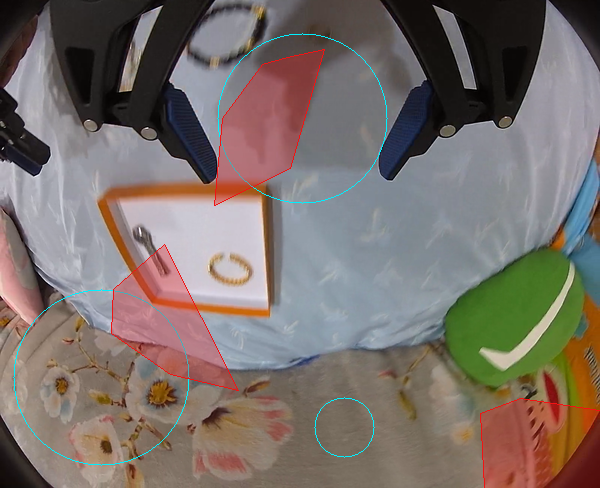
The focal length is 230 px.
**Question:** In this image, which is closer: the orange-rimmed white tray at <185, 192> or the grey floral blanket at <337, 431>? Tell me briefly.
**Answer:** The orange-rimmed white tray.

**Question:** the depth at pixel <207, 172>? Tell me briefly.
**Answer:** Somewhere near 10 centimeters.

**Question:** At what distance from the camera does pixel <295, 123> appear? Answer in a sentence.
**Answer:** It's 17 centimeters away.

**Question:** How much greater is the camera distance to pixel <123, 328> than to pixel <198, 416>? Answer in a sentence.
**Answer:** Pixel <123, 328> is 10 centimeters farther back.

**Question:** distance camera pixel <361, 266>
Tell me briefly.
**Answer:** Looks like 29 centimeters.

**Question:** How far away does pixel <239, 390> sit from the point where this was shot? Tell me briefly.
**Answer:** Estimated at 37 centimeters.

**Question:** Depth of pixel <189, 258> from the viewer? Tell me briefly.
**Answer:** Close to 29 centimeters.

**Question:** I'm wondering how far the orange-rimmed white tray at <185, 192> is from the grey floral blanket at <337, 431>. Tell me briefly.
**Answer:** Just about 42 centimeters.

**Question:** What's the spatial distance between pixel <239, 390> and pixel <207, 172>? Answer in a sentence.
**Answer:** The distance is about 42 centimeters.

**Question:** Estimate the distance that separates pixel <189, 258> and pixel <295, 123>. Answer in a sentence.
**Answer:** It's about 22 centimeters.

